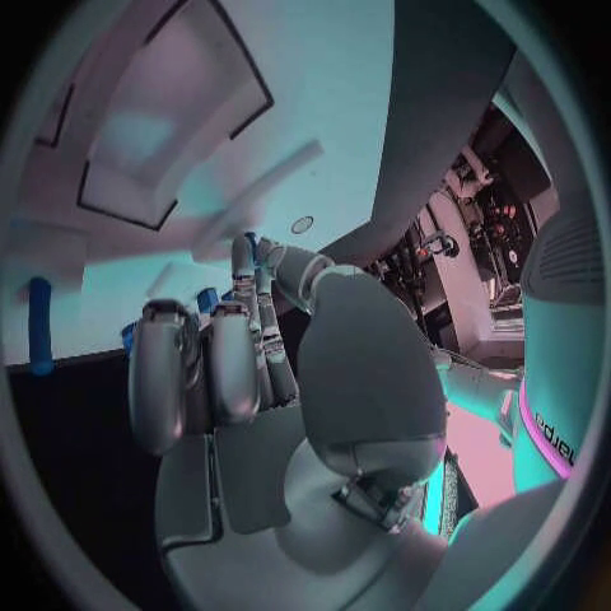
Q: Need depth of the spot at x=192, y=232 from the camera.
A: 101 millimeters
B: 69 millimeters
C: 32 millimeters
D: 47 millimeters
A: A
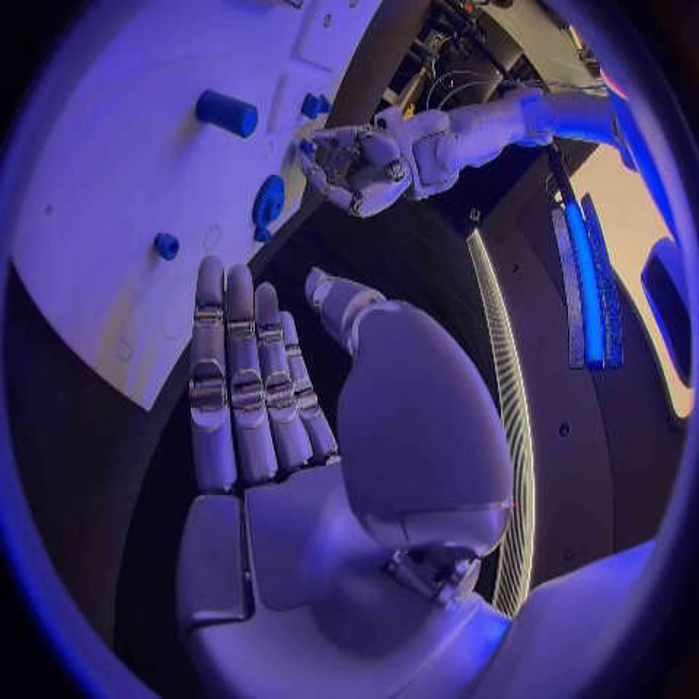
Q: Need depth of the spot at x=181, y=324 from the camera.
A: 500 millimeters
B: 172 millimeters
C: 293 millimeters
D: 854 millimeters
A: B
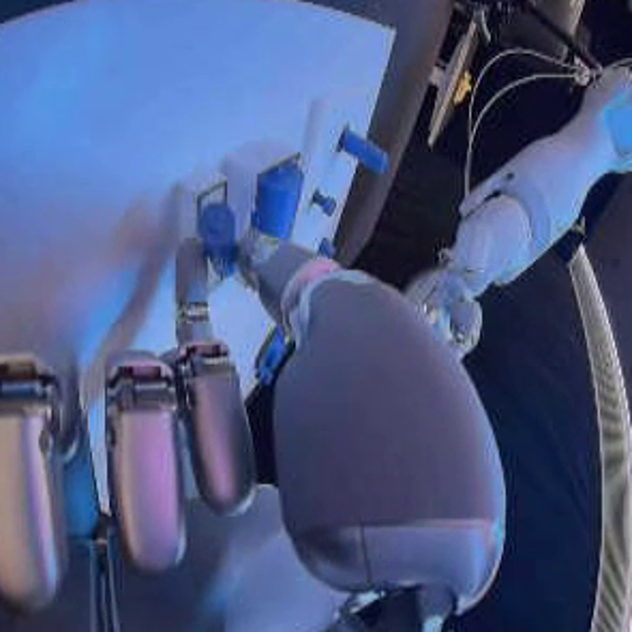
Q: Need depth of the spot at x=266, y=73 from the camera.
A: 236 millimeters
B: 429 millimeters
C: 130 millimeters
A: C
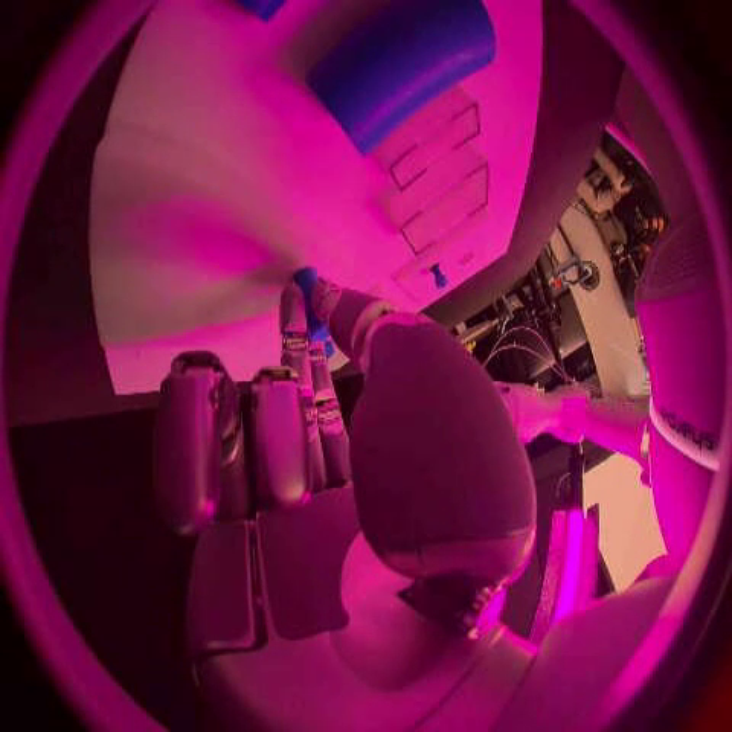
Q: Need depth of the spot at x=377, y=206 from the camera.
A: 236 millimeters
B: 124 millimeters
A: B
